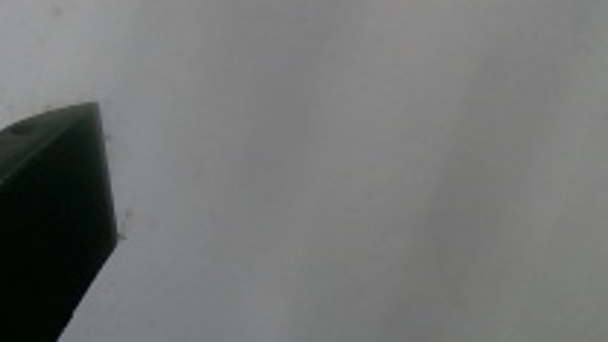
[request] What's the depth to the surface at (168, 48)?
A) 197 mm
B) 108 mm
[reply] A) 197 mm
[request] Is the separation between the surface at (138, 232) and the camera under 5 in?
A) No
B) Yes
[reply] A) No
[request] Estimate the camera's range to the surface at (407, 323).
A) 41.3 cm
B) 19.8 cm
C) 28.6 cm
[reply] B) 19.8 cm
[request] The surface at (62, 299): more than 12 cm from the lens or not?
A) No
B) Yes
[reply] A) No
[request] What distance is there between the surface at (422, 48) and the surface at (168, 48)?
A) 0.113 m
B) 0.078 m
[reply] B) 0.078 m
